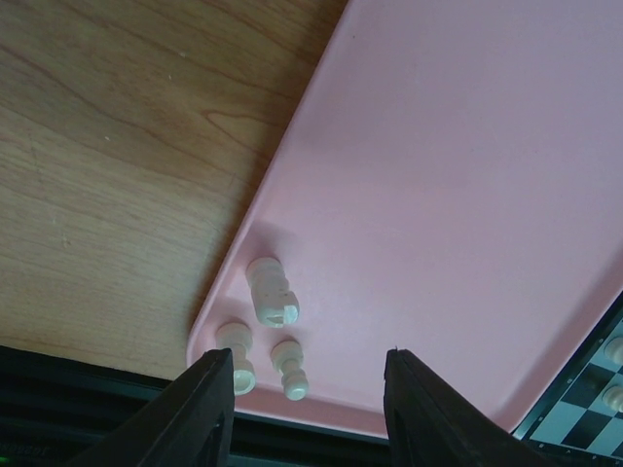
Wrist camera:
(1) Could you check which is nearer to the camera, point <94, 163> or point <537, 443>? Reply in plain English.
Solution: The nearer one is point <94, 163>.
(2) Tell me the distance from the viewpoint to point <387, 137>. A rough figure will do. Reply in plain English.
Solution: Around 6 inches.
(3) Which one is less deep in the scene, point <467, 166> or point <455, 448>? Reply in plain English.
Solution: I'd say point <455, 448>.
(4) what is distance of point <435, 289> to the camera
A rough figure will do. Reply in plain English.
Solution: Looks like 8 inches.
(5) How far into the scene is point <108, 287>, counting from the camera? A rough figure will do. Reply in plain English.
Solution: I'd estimate 6 inches.
